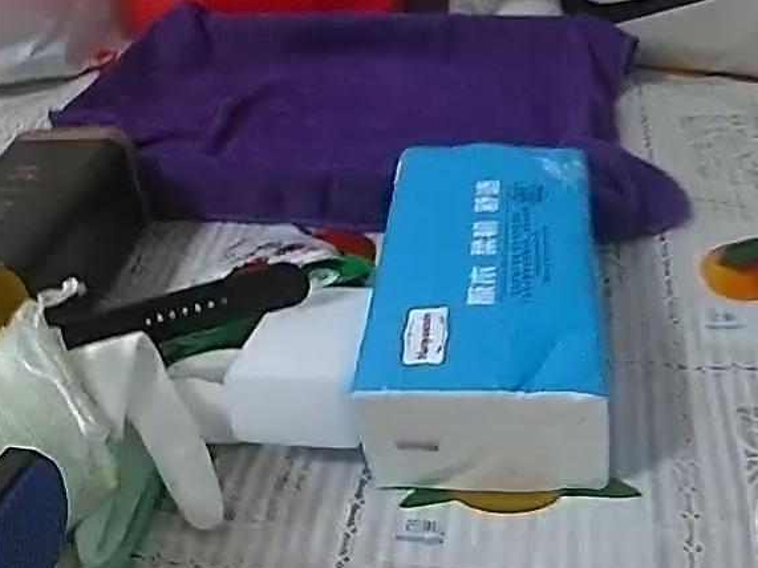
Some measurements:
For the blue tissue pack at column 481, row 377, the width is 8.6 centimeters.
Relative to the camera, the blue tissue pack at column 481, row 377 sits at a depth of 26.9 centimeters.
